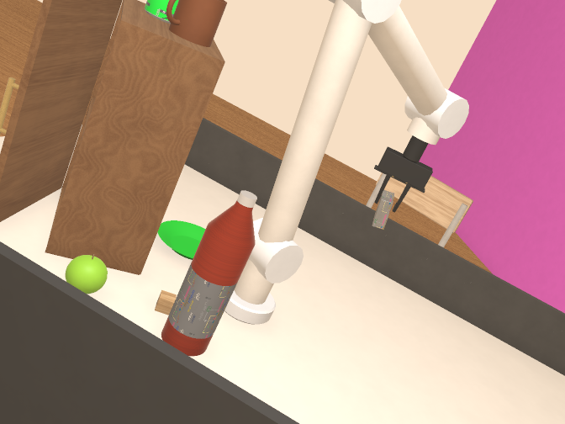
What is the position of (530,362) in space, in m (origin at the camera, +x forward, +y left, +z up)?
(1.681, -0.700, -0.423)

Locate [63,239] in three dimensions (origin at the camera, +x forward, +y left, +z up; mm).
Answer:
(1182, 421, -53)

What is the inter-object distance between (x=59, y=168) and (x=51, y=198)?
71 millimetres

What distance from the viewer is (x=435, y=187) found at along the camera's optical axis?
8.657 ft

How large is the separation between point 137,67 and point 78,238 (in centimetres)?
35.6

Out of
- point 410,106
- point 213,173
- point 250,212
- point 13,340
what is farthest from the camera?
point 213,173

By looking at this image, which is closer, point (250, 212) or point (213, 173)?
point (250, 212)

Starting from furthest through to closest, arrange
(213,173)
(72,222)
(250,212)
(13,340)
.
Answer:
(213,173) → (72,222) → (250,212) → (13,340)

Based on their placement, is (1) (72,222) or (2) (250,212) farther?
(1) (72,222)

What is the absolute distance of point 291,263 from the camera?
4.059 feet

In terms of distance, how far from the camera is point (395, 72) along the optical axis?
1178 millimetres

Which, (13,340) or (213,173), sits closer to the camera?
(13,340)

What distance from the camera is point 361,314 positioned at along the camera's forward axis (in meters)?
1.511

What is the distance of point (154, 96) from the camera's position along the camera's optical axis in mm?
1092

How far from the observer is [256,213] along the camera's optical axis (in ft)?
5.926

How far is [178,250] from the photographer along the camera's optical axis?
1.404 metres

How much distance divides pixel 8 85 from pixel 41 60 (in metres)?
0.082

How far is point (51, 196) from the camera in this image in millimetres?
1390

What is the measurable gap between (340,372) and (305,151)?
46.3cm

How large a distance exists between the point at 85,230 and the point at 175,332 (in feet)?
0.926

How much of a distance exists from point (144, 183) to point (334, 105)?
0.390 m

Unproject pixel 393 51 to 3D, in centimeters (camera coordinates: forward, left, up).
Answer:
(111.0, -20.6, 29.5)

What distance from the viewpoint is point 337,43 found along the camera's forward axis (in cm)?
103.0
